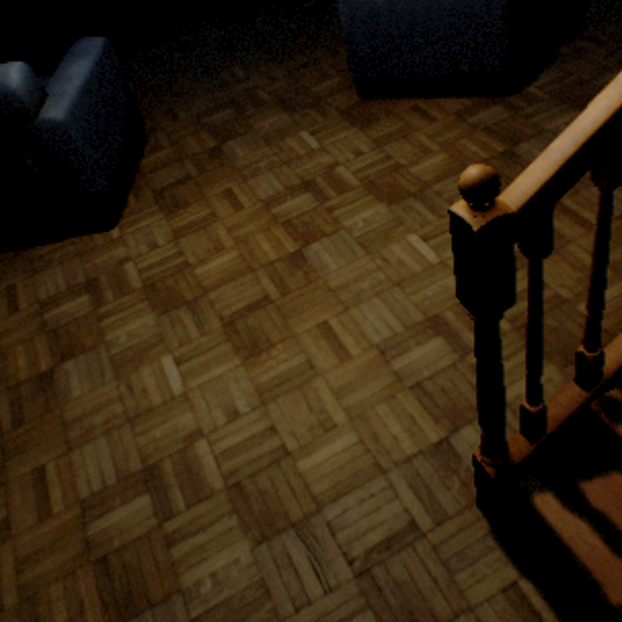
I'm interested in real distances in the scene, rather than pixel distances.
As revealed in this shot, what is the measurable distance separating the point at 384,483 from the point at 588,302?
98 centimetres

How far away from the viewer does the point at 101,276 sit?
339cm

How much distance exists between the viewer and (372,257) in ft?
10.0

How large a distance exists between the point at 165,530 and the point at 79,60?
2.54m

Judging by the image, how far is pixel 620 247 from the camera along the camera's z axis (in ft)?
9.09

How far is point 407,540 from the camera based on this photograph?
2140 mm

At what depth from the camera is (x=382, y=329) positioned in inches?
108

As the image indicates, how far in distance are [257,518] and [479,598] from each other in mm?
748

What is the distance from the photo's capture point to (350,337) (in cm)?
275

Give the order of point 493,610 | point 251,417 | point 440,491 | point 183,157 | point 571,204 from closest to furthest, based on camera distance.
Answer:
1. point 493,610
2. point 440,491
3. point 251,417
4. point 571,204
5. point 183,157

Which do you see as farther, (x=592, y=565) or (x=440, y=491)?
(x=440, y=491)

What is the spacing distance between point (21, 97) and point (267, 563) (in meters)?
2.31

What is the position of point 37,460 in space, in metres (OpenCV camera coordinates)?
(-1.07, 0.57, 2.67)

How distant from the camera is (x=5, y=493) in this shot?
2.60m

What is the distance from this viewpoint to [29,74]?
3.04 metres

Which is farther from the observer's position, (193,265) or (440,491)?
(193,265)

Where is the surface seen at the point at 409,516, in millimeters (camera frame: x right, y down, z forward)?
(318, 648, 2190)

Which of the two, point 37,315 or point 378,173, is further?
point 378,173

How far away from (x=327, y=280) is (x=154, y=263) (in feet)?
3.11

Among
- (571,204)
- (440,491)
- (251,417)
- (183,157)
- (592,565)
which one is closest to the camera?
(592,565)

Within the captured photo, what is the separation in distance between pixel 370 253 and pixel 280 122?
4.81ft

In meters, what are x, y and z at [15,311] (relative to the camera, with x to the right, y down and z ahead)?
(-1.49, -0.02, 3.35)

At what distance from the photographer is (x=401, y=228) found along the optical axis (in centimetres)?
315
